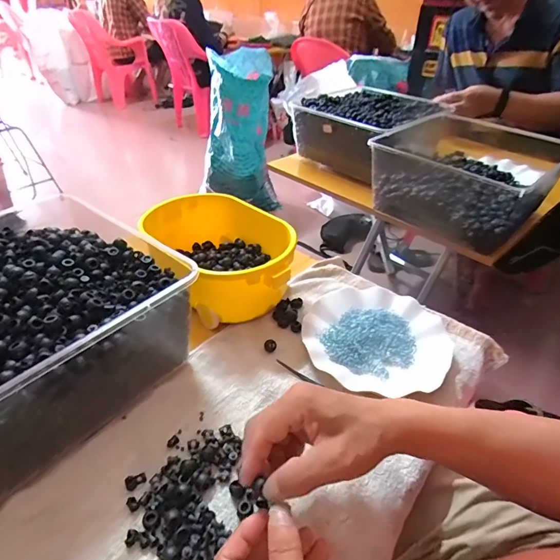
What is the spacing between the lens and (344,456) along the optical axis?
286mm

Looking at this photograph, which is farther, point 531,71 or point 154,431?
point 531,71

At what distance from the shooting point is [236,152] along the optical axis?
165.5cm

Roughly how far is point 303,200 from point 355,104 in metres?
1.030

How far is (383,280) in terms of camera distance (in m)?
1.568

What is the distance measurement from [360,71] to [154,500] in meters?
1.878

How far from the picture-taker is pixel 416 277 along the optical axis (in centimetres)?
146.9

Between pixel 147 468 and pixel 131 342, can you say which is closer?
pixel 147 468

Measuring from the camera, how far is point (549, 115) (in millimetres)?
1216

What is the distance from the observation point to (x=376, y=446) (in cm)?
30.0

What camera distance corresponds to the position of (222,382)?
0.477 metres

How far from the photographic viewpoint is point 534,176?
956 mm

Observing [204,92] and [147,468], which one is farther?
[204,92]

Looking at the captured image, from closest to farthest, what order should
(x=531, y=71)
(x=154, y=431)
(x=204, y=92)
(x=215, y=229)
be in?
(x=154, y=431) < (x=215, y=229) < (x=531, y=71) < (x=204, y=92)

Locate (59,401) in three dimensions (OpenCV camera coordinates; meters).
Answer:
(-0.228, 0.125, 0.413)

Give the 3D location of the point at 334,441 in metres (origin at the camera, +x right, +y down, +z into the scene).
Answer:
(0.040, 0.118, 0.292)

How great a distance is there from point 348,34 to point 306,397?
7.075 ft

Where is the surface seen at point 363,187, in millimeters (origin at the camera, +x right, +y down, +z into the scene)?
(212, -235, 1016)

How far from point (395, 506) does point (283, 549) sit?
0.503 ft

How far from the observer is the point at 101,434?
0.428 metres

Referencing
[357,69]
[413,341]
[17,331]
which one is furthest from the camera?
[357,69]

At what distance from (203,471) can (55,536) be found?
0.137 m

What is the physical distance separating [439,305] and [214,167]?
1.097m
